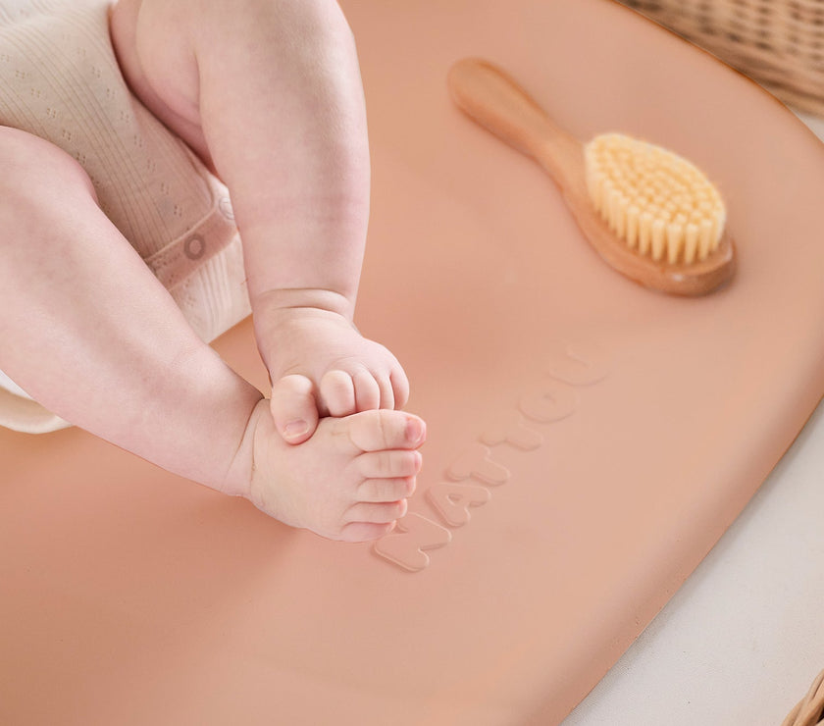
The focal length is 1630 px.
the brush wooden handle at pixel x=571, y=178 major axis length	6 inches
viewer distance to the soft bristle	25 inches
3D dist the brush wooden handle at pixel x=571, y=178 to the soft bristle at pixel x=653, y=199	2 inches
